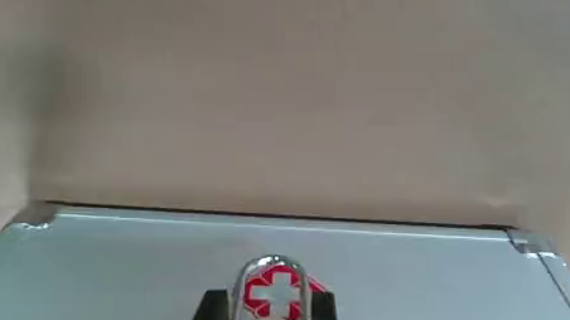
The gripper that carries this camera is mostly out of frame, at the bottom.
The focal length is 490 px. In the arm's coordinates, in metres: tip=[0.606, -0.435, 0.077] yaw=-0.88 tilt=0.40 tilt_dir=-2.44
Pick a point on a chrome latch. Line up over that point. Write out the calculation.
Chrome latch: pixel (273, 285)
Where the gripper would land: (271, 317)
Error right in the picture ≈ -0.002 m
Error up in the picture ≈ -0.010 m (as if seen from straight overhead; perspective puts the point's pixel above the landing spot)
Picture right, in the arm's axes = (cos(yaw), sin(yaw)) = (cos(-0.88), sin(-0.88)) = (0.637, -0.771)
Picture up, in the arm's axes = (-sin(yaw), cos(yaw)) = (0.771, 0.637)
Move = error right × picture right + error up × picture up = -0.002 × (0.637, -0.771) + (-0.010) × (0.771, 0.637) = (-0.009, -0.005) m
New position = tip + move = (0.606, -0.435) + (-0.009, -0.005) = (0.597, -0.440) m
Length of the move = √((-0.009)² + (-0.005)²) = 0.010 m
Already lined up (within 0.02 m)? 0.010 < 0.02, so yes
